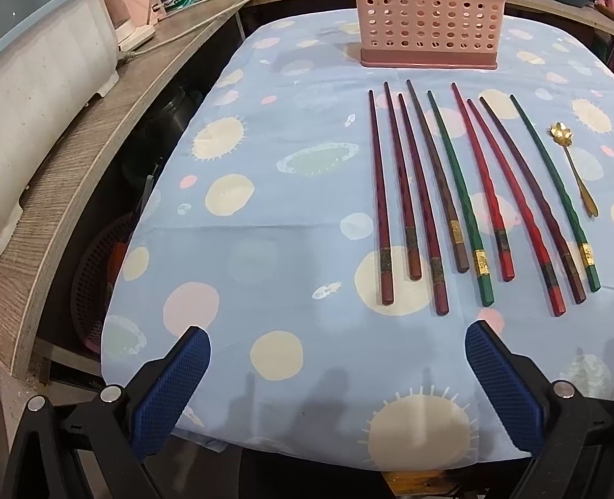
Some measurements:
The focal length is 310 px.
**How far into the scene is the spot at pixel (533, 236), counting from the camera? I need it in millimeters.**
190 mm

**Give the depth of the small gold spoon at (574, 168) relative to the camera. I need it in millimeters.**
210 mm

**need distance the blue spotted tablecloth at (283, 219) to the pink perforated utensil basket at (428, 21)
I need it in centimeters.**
28.5 cm

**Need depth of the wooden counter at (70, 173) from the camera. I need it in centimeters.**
25.7 cm

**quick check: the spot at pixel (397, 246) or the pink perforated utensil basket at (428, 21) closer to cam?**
The spot at pixel (397, 246)

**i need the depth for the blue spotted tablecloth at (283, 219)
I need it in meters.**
0.247 m

